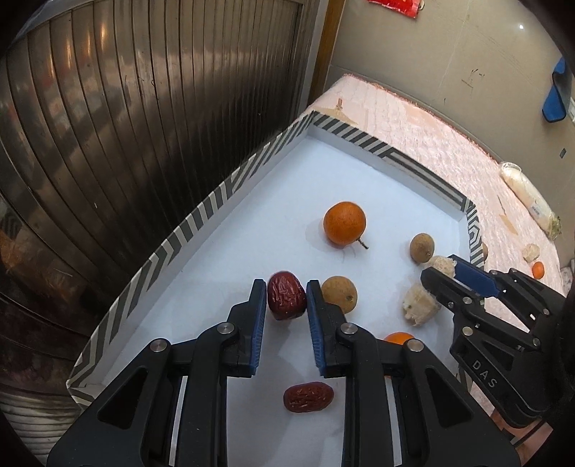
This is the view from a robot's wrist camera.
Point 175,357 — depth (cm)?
6.6 centimetres.
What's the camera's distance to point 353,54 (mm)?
528 millimetres, roughly.
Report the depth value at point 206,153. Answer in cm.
Roughly 35.3 centimetres from the viewpoint.
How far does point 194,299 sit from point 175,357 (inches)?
Around 2.7 inches, point to point.
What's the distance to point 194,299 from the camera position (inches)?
Around 5.2 inches.
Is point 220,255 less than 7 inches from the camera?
yes
